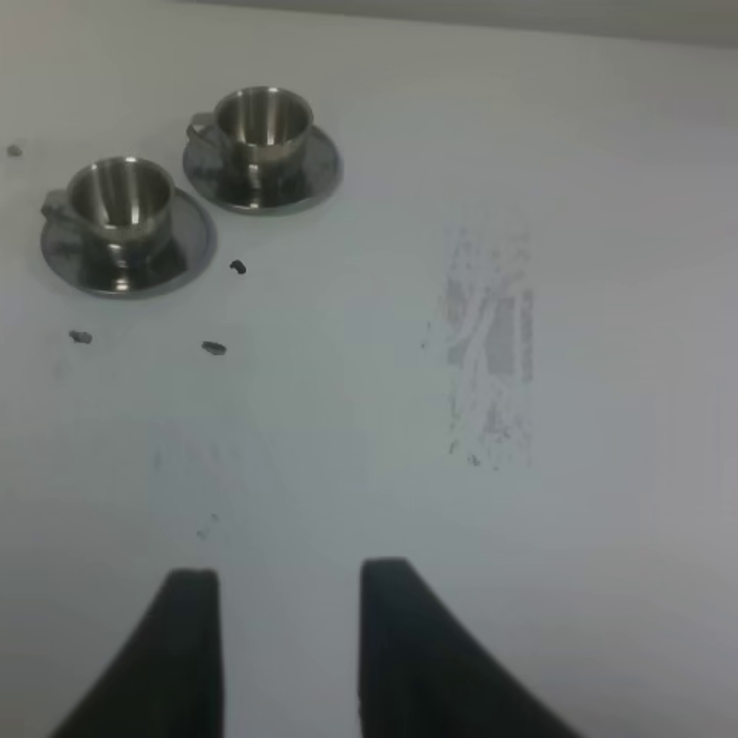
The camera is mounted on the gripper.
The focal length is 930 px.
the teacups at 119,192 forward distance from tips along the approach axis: 42.0 centimetres.
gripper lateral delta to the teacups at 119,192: Left 6.2 centimetres.
